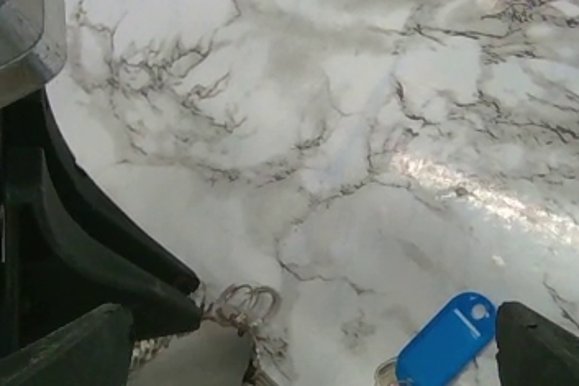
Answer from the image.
Operator: So in this frame, is the blue plastic tag off to the left or the right of the gripper?
1. right 2. left
Robot: 1
Operator: If the gripper moves 30 mm straight forward, do its fingertips undershoot the position level with the blue plastic tag?
1. No 2. Yes
Robot: 2
